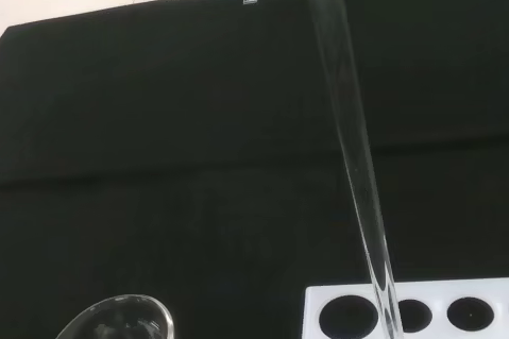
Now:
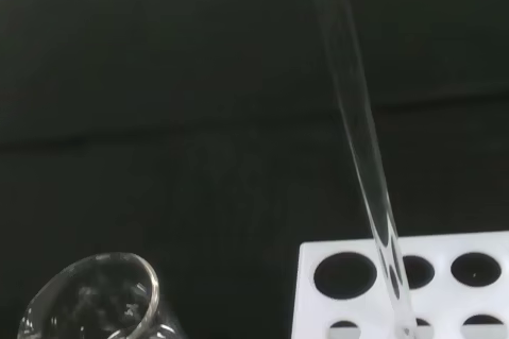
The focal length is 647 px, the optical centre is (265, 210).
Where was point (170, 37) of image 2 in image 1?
[178, 78]
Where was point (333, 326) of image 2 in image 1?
out of view
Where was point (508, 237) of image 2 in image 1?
[501, 283]
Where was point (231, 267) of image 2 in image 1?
[237, 304]
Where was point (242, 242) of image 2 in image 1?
[249, 280]
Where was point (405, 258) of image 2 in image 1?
[402, 303]
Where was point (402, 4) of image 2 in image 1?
[400, 50]
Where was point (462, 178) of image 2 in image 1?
[458, 220]
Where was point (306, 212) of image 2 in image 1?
[309, 251]
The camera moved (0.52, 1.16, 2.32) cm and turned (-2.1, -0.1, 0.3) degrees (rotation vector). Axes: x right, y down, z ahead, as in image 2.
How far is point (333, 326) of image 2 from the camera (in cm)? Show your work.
Same point in image 1: out of view, so can't triangulate
Depth by eye: about 29.4 cm
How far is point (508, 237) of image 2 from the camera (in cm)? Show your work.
Same point in image 1: (501, 283)
Lens distortion: small
Corrected for the turn = (501, 283) rotated by (2.1, 0.1, -0.3) degrees = (502, 258)
Shift in y = 258 - 237 = 21 px
Pixels from centre = 258 - 210 = 48 px
Depth = (focal length * move down - pixels from centre * move ahead) / shift = (647 * 1.16 - 48 * 2.32) / 21 = (750.52 - 111.36) / 21 = 639.16 / 21 = 30.4 cm
